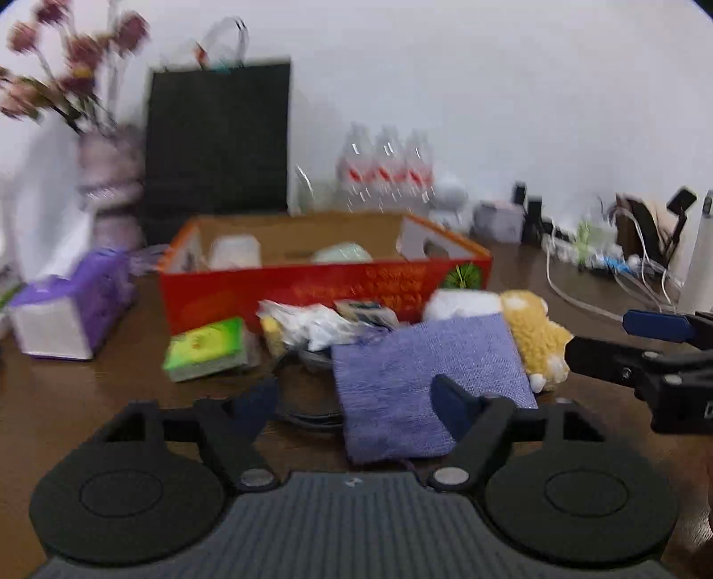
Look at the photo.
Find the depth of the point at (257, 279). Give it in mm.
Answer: 268 mm
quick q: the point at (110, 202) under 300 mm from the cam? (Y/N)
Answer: N
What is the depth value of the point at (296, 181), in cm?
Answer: 61.8 cm
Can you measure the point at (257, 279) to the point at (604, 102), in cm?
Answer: 115.2 cm
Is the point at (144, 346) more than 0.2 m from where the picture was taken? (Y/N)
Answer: Y
